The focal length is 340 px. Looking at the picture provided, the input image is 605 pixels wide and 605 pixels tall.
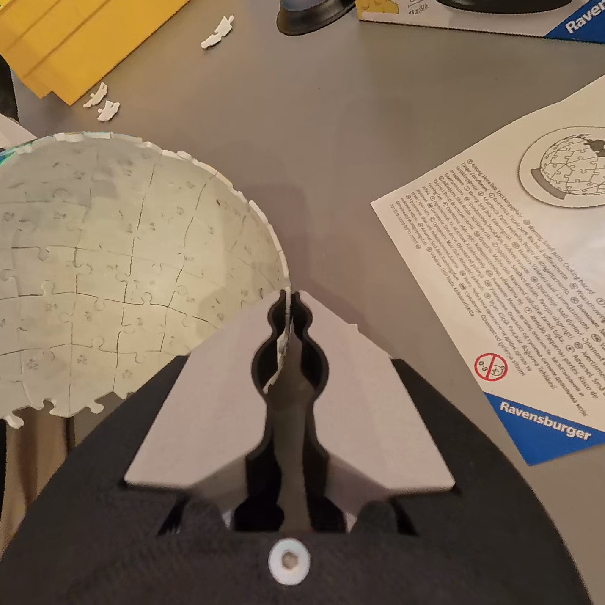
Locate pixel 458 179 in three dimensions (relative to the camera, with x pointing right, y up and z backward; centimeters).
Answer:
(8.2, 6.4, -19.1)

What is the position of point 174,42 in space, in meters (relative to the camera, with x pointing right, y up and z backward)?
(-0.153, 0.304, -0.421)

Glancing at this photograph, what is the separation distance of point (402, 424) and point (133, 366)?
0.146m

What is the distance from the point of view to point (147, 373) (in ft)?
0.568

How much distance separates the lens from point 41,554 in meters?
0.049

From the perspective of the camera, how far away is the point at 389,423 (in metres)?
0.075

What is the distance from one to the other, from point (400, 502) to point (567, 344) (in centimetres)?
11.7

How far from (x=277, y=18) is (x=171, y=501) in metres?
0.412

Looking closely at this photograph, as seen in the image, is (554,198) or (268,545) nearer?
(268,545)

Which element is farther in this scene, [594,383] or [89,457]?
[594,383]

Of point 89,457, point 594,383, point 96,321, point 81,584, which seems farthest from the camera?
point 96,321

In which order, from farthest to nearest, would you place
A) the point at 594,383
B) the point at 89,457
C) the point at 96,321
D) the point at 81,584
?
the point at 96,321 > the point at 594,383 > the point at 89,457 > the point at 81,584

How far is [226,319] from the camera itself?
0.571ft

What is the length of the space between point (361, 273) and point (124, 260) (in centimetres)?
12.0

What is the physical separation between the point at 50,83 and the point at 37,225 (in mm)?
439

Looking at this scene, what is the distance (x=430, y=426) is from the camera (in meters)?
0.075

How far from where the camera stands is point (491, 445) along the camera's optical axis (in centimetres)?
7.1

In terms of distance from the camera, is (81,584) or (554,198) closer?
(81,584)

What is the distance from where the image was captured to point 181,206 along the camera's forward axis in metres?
0.153

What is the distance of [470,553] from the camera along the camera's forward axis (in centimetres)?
5.3

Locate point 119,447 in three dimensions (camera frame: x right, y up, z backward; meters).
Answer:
(-0.038, -0.030, -0.066)

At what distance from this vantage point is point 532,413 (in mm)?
131

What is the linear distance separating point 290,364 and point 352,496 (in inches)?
4.38
